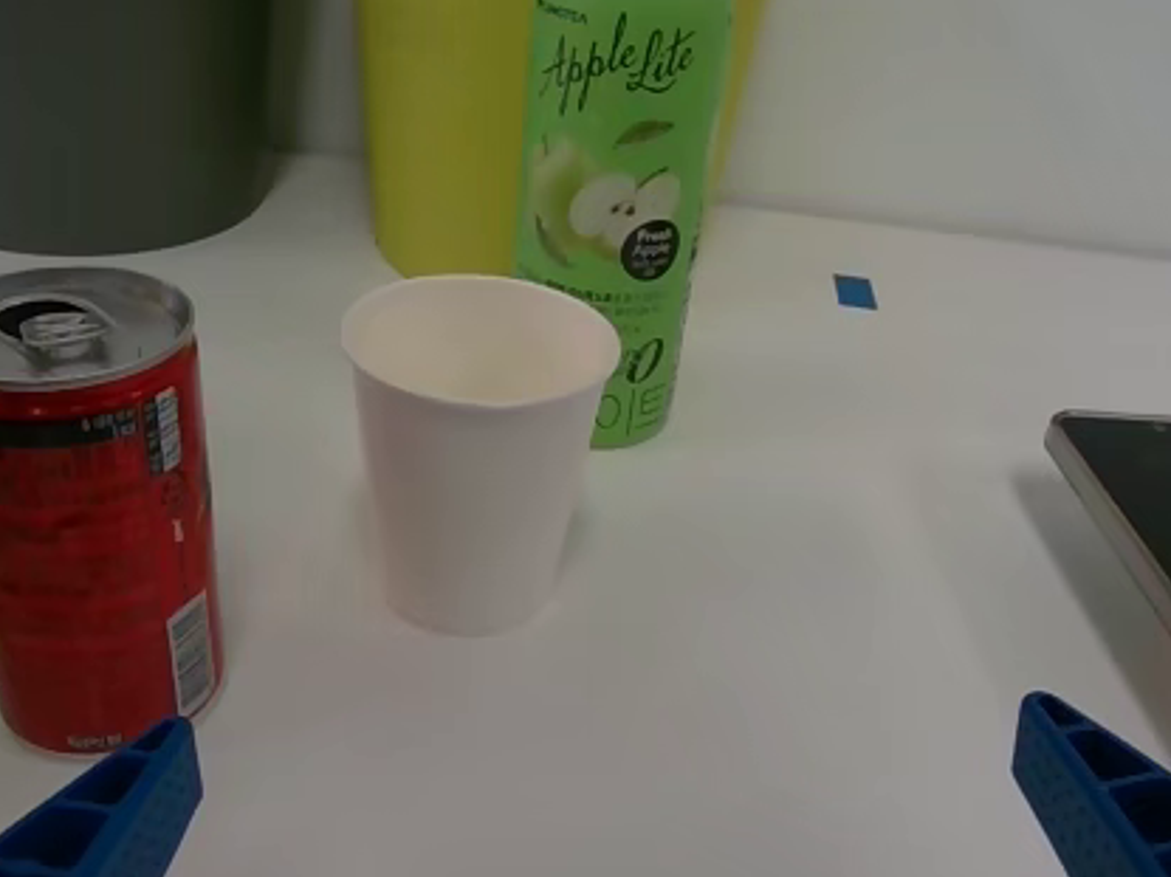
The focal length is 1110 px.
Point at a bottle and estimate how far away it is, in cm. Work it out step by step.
Location: (627, 29)
Edge pixels: (525, 112), (713, 129)
Size in pixels = √((713 − 525)² + (129 − 112)²) = 189 px
Actual size ≈ 5.9 cm
Distance from the camera = focal length × actual size / size in pixels = 1110 × 5.9 / 189 = 34.7 cm
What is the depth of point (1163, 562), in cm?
31.1
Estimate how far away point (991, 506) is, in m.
0.396
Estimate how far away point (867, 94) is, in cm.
60.4
